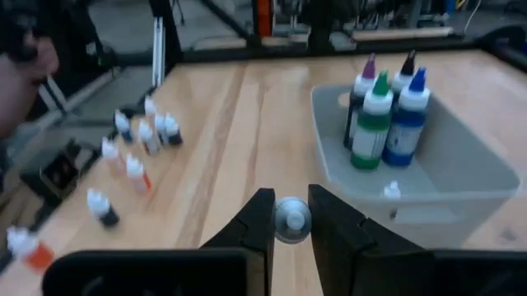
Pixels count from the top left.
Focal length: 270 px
In terms of the image's left and right, which way does the pale grey plastic tray located at x=458, y=182 go to reach the tiny white-capped bottle located at x=136, y=173? Answer: left
Quick check: is the green bottle located at x=374, y=119 less than 1.7 cm wide? (yes/no) Answer: no
Direction in the image for moving the green bottle located at x=374, y=119 to the pale grey plastic tray located at x=458, y=182? Answer up or down. Answer: down
